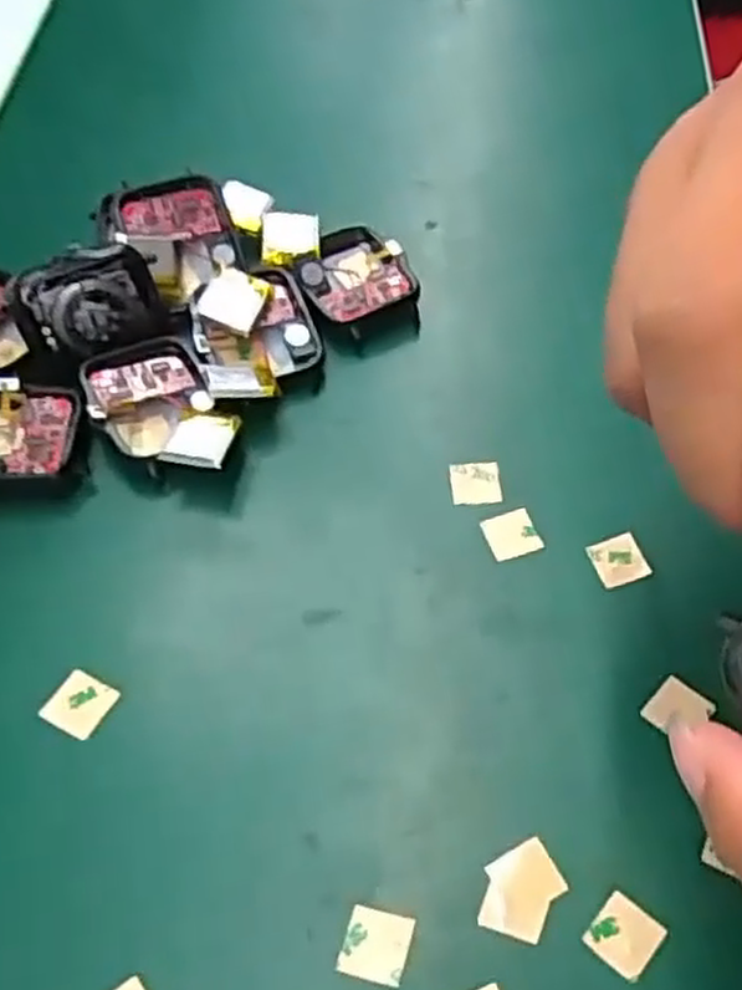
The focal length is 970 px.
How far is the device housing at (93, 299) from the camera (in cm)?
30.3
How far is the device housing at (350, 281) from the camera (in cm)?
34.2
